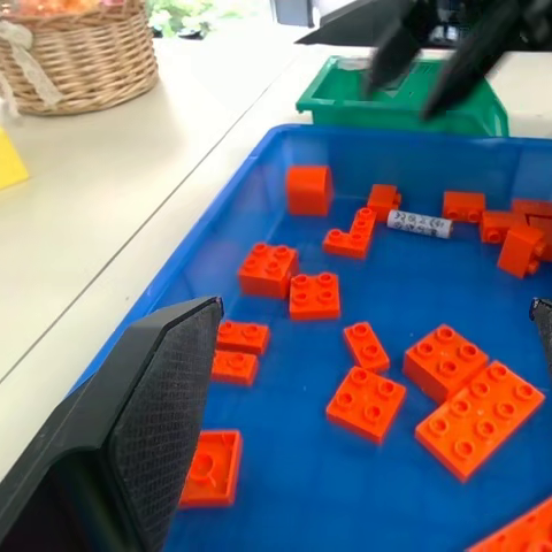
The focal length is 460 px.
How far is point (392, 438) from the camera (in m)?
0.213
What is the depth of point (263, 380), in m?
0.240
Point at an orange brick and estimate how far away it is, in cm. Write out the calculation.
Location: (469, 426)
Opposite edges: (456, 393), (504, 441)
Span in the image = sqrt((504 - 456)^2 + (441 - 393)^2) = 68 px
True span: about 2.9 cm
Distance = focal length * true span / span in the image = 460 * 2.9 / 68 = 19.6 cm
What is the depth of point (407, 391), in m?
0.231
